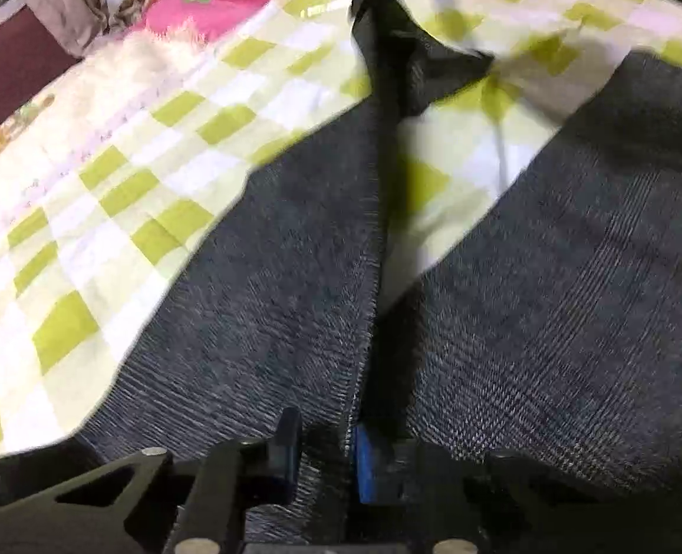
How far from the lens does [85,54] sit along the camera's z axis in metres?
1.404

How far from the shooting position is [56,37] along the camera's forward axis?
1.327 m

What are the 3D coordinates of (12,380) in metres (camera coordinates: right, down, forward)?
(-0.244, 0.071, 0.251)

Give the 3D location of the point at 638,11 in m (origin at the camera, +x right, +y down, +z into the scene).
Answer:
(0.308, -0.285, 0.314)

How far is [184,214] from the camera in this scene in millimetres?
303

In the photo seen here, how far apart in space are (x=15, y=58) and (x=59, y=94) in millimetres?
1115

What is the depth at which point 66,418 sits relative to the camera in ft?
0.711

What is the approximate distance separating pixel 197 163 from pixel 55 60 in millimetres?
1677

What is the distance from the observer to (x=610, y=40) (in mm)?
295

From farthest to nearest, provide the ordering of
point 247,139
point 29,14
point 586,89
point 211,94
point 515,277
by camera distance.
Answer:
1. point 29,14
2. point 211,94
3. point 247,139
4. point 586,89
5. point 515,277

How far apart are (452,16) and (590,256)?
32.0cm

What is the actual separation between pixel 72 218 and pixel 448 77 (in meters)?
0.353

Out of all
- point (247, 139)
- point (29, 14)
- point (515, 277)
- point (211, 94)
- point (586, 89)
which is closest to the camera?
point (515, 277)

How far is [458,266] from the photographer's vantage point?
7.67 inches

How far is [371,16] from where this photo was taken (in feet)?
0.898

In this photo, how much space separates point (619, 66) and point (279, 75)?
0.326m

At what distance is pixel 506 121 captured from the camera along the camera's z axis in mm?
258

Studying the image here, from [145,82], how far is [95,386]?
471 mm

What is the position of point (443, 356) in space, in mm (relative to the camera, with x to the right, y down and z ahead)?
(41, 31, 169)

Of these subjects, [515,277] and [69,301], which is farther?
[69,301]

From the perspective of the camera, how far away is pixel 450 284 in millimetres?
189

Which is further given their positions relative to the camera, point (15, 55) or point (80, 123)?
point (15, 55)

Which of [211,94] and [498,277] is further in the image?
[211,94]
